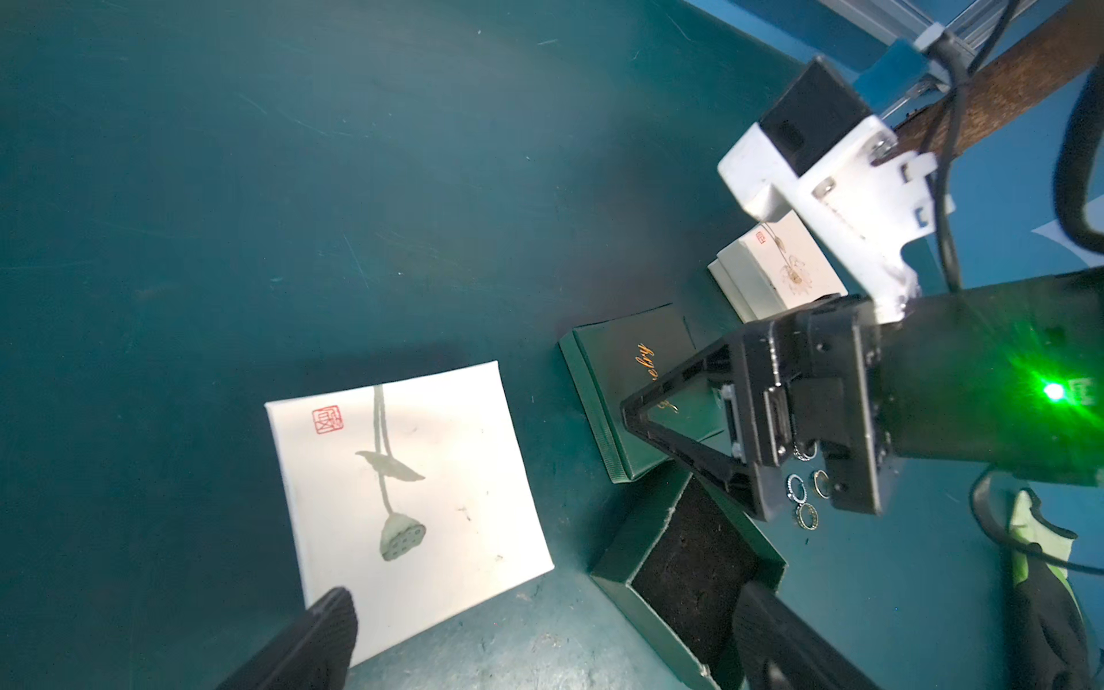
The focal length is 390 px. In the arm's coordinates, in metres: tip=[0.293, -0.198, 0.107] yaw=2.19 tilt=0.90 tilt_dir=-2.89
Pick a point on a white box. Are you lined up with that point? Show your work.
White box: at (416, 525)
Spot straight below the gripper: (481, 559)
Error right in the picture ≈ -0.025 m
Error up in the picture ≈ 0.011 m
Picture right, in the arm's axes = (cos(yaw), sin(yaw)) = (cos(2.19), sin(2.19)) = (-0.580, 0.814)
Picture up, in the arm's axes = (-sin(yaw), cos(yaw)) = (-0.814, -0.580)
Move = error right × picture right + error up × picture up = -0.025 × (-0.580, 0.814) + 0.011 × (-0.814, -0.580) = (0.006, -0.027) m
New position = tip + move = (0.293, -0.198) + (0.006, -0.027) = (0.299, -0.225) m
Distance to move = √(0.006² + (-0.027)²) = 0.028 m
Lined up (within 0.02 m)? 0.028 ≥ 0.02, so no
